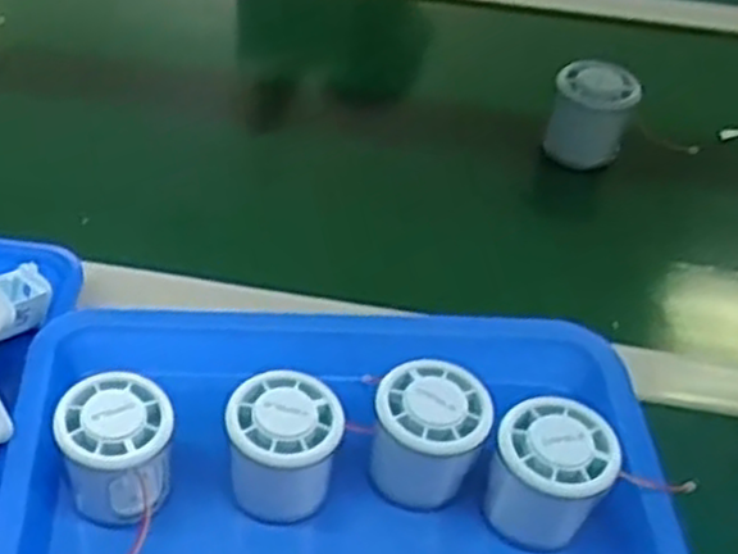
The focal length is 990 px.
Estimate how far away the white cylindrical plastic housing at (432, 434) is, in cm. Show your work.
Opposite edges: (428, 358), (428, 510)
Actual size ≈ 7.9 cm
Size in pixels = 510 − 358 = 152 px
Distance from the camera = focal length × actual size ÷ size in pixels = 990 × 7.9 ÷ 152 = 51.5 cm
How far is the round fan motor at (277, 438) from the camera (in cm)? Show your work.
Opposite edges: (284, 369), (284, 524)
Actual size ≈ 7.9 cm
Size in pixels = 524 − 369 = 155 px
Distance from the camera = focal length × actual size ÷ size in pixels = 990 × 7.9 ÷ 155 = 50.5 cm
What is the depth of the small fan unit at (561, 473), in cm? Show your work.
Opposite edges: (552, 396), (552, 551)
Actual size ≈ 7.8 cm
Size in pixels = 551 − 396 = 155 px
Distance from the camera = focal length × actual size ÷ size in pixels = 990 × 7.8 ÷ 155 = 49.8 cm
